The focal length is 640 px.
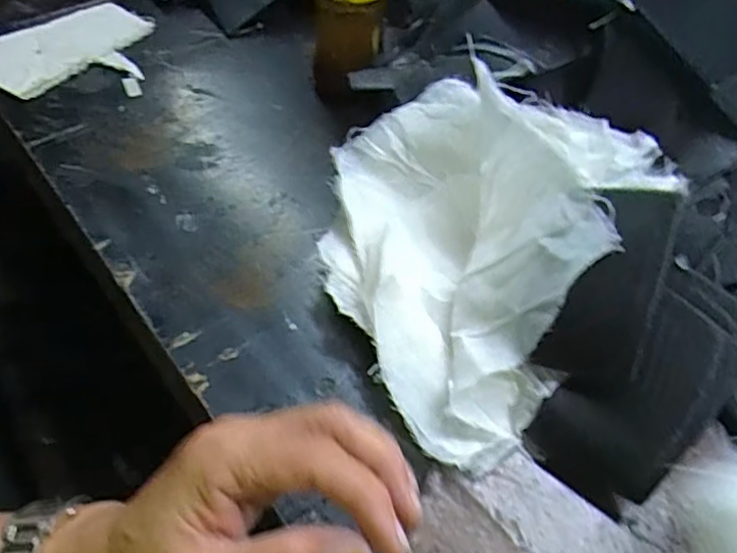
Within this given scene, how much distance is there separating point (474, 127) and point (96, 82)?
14.57 inches

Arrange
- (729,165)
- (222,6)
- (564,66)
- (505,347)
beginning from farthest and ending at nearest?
(222,6), (729,165), (564,66), (505,347)

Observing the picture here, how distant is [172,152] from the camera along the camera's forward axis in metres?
0.531

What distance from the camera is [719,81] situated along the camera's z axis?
1.460ft

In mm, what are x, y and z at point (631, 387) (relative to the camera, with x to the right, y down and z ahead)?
(130, 55, 317)

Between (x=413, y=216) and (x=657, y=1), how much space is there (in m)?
0.202

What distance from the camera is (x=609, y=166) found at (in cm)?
38.9

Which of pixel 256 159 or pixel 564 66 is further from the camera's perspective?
pixel 256 159

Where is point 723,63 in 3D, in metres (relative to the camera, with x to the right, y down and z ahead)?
(0.246, -0.147, 0.443)

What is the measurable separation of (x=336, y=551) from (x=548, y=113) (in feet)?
1.068

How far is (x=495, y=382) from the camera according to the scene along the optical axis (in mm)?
364

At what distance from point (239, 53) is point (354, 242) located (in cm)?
30.3

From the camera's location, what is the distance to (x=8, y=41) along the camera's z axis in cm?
61.3

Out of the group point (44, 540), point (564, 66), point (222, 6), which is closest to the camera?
point (44, 540)

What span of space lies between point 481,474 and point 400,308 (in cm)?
11.0

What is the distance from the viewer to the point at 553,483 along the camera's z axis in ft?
1.138

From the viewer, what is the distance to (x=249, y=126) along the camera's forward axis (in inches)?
21.67

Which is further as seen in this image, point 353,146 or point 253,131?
point 253,131

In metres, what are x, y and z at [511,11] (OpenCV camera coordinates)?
(0.098, -0.182, 0.438)

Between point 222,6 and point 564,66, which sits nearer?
point 564,66

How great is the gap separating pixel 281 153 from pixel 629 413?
0.338m

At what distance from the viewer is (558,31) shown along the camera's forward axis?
1.390 ft

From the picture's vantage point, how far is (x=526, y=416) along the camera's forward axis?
0.357m
